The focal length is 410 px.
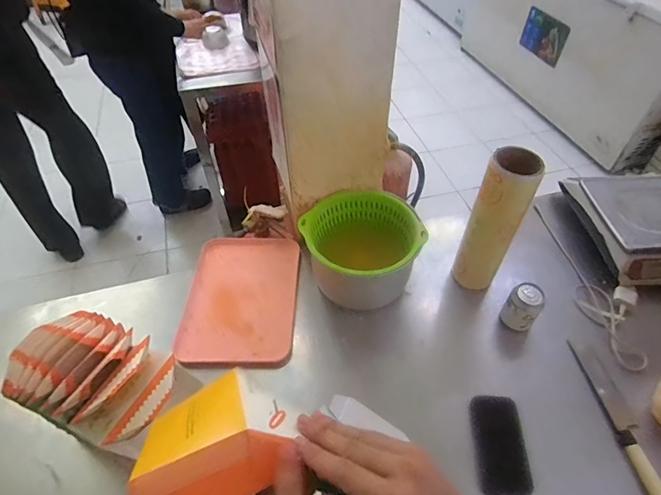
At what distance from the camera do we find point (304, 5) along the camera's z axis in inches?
23.71

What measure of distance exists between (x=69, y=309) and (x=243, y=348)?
39.1 centimetres

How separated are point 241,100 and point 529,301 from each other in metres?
1.50

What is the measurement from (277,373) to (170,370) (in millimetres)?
323

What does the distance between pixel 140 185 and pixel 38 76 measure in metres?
0.61

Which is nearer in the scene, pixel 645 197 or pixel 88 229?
pixel 645 197

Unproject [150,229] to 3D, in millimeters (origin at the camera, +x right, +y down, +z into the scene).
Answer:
(-973, -100, 2291)

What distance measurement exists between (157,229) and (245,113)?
0.90 m

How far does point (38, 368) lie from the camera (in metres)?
0.43

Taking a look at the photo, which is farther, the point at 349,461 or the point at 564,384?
the point at 564,384

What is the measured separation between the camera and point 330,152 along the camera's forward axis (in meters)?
0.79

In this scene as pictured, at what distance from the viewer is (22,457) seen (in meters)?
0.70

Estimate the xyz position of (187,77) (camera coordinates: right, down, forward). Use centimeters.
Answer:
(-52.0, -62.3, 153.1)

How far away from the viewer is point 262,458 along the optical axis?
326 millimetres

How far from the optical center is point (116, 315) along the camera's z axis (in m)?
0.88

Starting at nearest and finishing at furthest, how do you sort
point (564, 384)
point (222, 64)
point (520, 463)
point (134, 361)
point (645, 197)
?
1. point (134, 361)
2. point (520, 463)
3. point (564, 384)
4. point (645, 197)
5. point (222, 64)

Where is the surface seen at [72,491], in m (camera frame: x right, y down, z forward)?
(-0.393, 0.373, 0.652)

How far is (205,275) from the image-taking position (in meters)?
0.93

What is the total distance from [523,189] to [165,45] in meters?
1.70

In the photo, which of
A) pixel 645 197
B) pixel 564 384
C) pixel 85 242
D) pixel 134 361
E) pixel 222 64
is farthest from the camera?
pixel 85 242

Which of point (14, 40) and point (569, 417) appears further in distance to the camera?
point (14, 40)

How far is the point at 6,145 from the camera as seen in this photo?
6.179 feet

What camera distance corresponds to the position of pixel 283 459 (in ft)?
1.05
